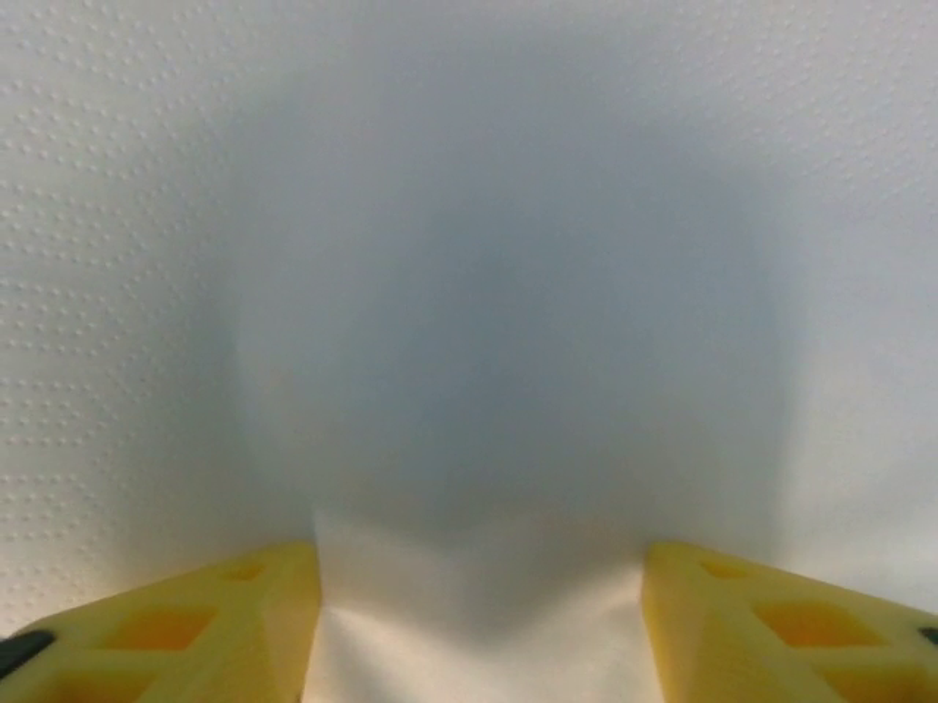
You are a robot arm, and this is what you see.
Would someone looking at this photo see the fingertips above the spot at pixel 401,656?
yep
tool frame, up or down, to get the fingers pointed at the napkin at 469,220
up
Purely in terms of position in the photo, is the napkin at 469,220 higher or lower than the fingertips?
higher
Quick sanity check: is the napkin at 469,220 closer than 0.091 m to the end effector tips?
yep
